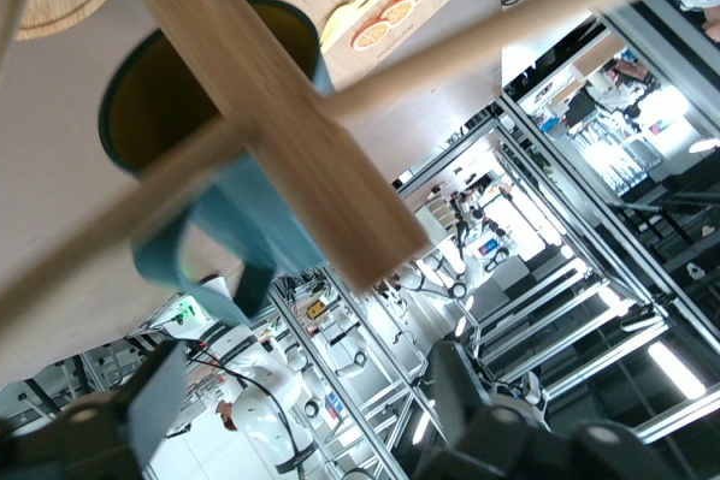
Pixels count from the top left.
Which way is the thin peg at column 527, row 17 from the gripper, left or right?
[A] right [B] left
A
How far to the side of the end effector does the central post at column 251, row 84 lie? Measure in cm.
1.2 cm left
